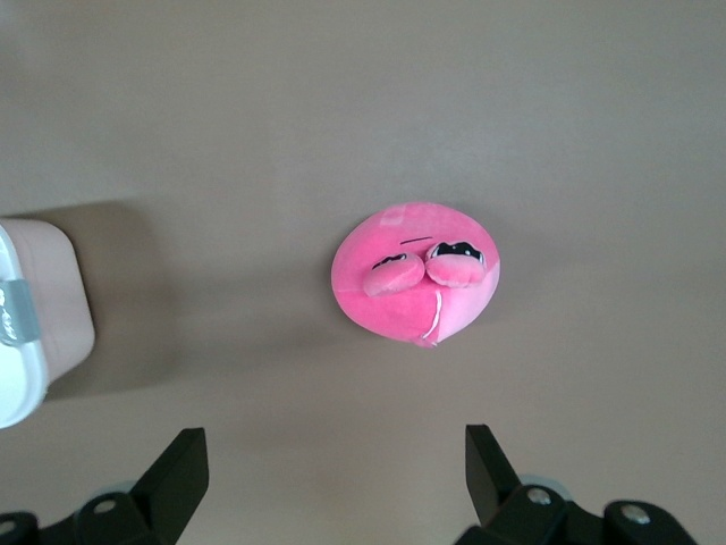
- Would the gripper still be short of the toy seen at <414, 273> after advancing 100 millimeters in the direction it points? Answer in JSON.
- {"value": true}
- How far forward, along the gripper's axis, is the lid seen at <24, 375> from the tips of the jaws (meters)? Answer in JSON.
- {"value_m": 0.281}
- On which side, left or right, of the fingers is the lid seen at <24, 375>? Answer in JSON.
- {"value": "left"}
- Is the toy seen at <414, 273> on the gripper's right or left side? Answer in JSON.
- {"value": "right"}
